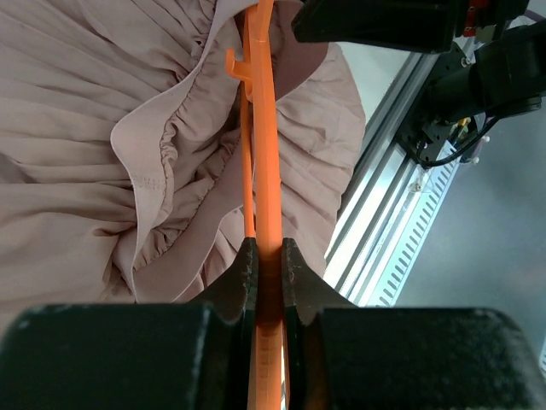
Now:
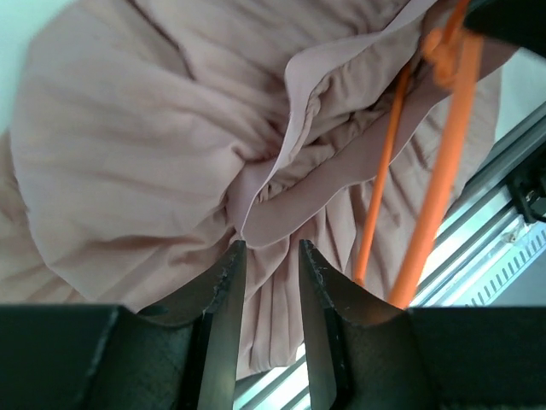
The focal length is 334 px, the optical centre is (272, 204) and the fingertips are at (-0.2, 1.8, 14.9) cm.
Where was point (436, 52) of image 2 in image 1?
[239, 70]
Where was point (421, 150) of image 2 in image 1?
[302, 148]
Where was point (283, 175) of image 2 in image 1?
[173, 221]
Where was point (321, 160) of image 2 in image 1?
[203, 193]
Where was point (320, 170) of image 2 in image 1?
[205, 203]
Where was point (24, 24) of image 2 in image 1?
out of view
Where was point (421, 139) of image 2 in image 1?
[297, 140]
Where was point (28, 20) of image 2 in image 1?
out of view
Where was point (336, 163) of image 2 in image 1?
[217, 191]
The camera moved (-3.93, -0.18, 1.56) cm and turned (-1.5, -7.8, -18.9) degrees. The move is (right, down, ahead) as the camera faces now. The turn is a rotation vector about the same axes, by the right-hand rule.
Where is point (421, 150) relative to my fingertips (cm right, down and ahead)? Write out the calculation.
In image 1: (302, 148)
Lens distortion: small
Without the rotation = (302, 148) rotated by (1.5, 7.8, 18.9) degrees = (367, 158)
Parallax in x = 367 - 421 = -54 px
Pixels from centre = 367 - 272 = 95 px
Depth = (focal length * move right - pixels from centre * move ahead) / parallax = (334 * (-3.93) - 95 * 1.56) / (-54) = (-1312.62 - 148.2) / (-54) = -1460.82 / (-54) = 27.1 cm
Right of the camera ≈ 12.2 cm
Down from the camera ≈ -4.4 cm
From the fingertips = (right, down, depth) - fingertips = (12.2, -4.4, 27.1) - (-0.2, 1.8, 14.9) = (12.4, -6.2, 12.2) cm
Between the fingers? no
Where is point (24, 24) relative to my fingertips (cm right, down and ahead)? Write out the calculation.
In image 1: out of view, so can't triangulate
Depth by eye ≈ 17.6 cm
Right of the camera ≈ -13.2 cm
Down from the camera ≈ -9.6 cm
From the fingertips = (right, down, depth) - fingertips = (-13.2, -9.6, 17.6) - (-0.2, 1.8, 14.9) = (-13.0, -11.4, 2.7) cm
Between the fingers? no
